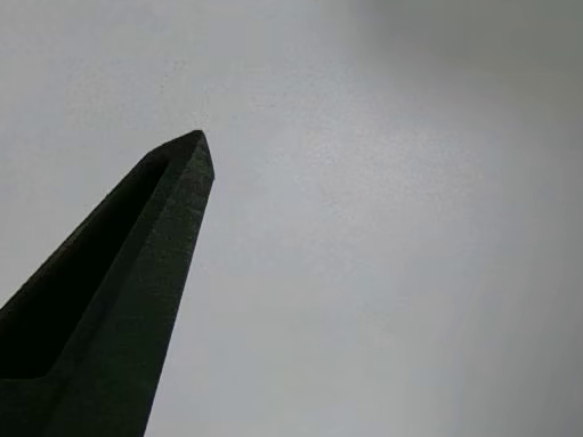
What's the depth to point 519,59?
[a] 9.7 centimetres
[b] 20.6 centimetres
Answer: [b] 20.6 centimetres
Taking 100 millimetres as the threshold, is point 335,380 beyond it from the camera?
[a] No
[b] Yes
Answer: [b] Yes
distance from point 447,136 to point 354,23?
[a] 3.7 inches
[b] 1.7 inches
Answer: [b] 1.7 inches
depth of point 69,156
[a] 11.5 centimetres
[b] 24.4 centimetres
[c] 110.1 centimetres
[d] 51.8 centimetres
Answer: [b] 24.4 centimetres
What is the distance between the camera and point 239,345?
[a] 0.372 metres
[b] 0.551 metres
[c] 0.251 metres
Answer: [c] 0.251 metres
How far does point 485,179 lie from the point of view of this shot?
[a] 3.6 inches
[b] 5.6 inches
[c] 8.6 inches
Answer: [c] 8.6 inches
